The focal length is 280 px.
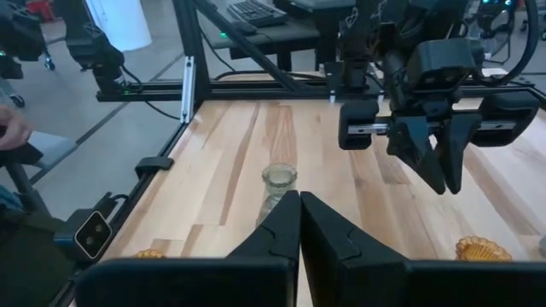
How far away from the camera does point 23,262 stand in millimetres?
566

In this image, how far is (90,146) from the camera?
6.723ft

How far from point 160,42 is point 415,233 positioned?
14.381 ft

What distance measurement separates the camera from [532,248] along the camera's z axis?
12.40 inches

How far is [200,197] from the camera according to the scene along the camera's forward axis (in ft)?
1.339

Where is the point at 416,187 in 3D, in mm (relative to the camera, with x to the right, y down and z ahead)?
(207, 45, 403)

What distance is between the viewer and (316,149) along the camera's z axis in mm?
490

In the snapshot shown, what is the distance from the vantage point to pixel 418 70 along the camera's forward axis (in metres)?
0.265

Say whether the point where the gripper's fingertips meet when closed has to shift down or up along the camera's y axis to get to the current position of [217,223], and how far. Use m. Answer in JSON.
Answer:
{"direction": "down", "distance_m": 0.070}

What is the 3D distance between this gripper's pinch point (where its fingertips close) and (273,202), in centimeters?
21.4

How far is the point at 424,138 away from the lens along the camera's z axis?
270 mm

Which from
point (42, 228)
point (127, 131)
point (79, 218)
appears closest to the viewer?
point (79, 218)

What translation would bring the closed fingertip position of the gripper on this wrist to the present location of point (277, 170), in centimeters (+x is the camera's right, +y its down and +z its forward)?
(-0.7, -0.2, 19.7)

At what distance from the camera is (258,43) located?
870 millimetres

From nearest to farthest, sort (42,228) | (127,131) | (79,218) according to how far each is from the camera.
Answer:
(79,218) < (42,228) < (127,131)

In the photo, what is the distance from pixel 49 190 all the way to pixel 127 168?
446 mm

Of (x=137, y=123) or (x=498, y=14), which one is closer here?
(x=137, y=123)

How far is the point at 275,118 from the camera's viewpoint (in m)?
0.587

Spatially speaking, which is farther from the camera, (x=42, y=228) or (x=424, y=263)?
(x=42, y=228)

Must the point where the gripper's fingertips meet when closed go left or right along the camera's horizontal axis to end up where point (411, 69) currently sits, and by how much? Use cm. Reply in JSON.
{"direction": "right", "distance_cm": 12.9}

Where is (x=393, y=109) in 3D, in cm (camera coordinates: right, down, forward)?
(13.0, -5.0, 30.2)

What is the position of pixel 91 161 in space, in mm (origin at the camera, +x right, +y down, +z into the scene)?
(-1247, 39, 1896)

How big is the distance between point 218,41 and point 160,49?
3421 millimetres

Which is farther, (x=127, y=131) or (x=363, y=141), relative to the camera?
(x=127, y=131)

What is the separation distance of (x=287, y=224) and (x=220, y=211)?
1.058ft

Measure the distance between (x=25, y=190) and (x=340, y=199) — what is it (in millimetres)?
824

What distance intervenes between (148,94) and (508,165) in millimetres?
741
